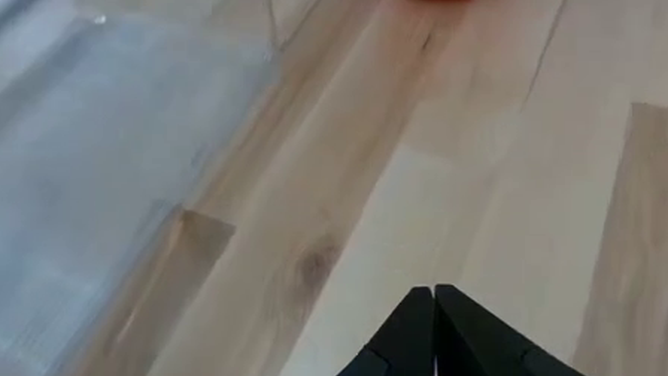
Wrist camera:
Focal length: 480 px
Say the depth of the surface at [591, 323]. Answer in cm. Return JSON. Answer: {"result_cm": 14.7}
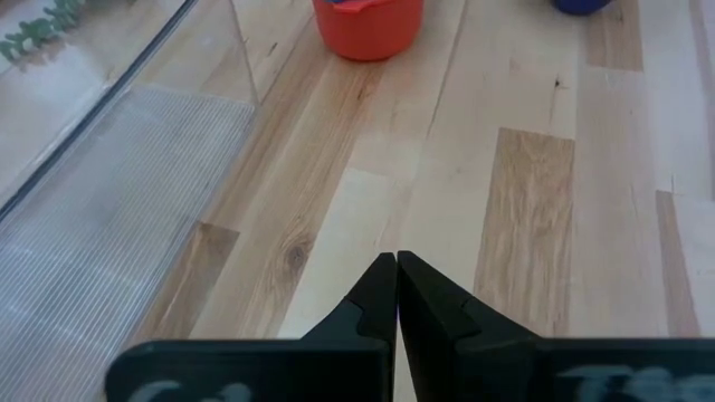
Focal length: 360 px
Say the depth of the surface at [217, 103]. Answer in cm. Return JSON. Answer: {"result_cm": 25.8}
